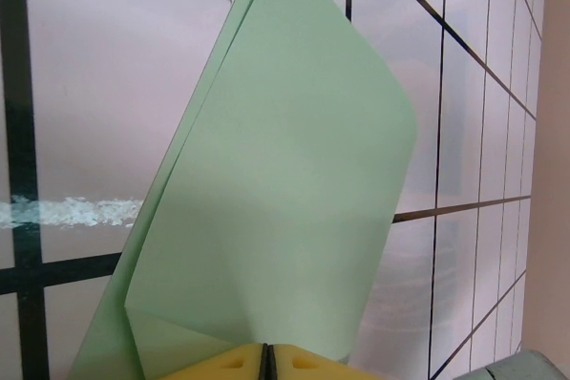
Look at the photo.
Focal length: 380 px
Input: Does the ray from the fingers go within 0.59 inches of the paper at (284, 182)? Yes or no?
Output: no
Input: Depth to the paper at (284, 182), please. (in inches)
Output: approximately 4.1 inches
